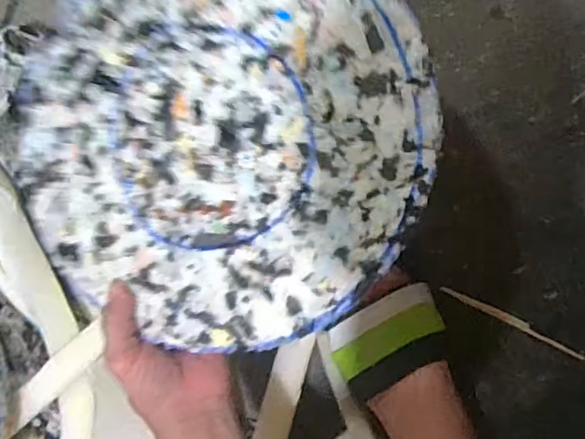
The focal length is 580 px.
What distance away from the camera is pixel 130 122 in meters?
0.435

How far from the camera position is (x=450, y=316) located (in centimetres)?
54.7

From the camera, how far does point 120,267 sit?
439 mm

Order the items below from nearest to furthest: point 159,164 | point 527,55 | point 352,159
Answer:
1. point 352,159
2. point 159,164
3. point 527,55

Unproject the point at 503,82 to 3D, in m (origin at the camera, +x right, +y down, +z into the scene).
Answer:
(0.195, -0.126, 0.516)

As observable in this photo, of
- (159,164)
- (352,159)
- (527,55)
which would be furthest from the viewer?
(527,55)

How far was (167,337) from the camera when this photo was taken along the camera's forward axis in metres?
0.430

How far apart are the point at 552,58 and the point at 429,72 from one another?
0.200 m

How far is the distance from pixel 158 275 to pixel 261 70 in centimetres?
16.6

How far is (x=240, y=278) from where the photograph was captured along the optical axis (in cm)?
41.4

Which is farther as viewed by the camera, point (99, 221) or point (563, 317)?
point (563, 317)

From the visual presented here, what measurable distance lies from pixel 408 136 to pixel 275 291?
14.0cm

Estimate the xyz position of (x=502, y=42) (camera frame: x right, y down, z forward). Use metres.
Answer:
(0.193, -0.163, 0.512)

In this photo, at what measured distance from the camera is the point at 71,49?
44.3 centimetres

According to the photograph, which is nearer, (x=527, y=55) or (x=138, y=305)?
(x=138, y=305)

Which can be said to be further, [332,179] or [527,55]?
[527,55]

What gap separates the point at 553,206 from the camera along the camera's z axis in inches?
20.66

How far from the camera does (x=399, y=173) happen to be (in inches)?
15.12

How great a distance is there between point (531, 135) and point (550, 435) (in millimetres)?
288

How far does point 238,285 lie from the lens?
0.414 metres

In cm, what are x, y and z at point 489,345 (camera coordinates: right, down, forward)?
(18.9, 12.0, 55.1)

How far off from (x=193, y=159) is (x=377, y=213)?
13.9cm

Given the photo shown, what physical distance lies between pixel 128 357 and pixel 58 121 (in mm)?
184
